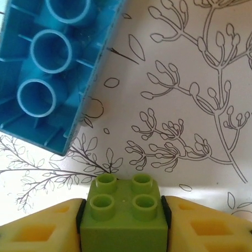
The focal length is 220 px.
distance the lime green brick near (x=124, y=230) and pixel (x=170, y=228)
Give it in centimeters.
1.6 centimetres
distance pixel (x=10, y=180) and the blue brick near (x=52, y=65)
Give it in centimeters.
6.8 centimetres
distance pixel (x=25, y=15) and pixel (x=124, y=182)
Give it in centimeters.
7.8 centimetres
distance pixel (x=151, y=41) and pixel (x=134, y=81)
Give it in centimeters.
1.7 centimetres
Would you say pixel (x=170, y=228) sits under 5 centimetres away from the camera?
no
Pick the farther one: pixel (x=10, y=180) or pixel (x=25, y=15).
pixel (x=10, y=180)
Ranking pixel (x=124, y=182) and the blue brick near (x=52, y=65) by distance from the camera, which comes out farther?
pixel (x=124, y=182)
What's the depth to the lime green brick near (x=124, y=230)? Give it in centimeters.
7.5 centimetres
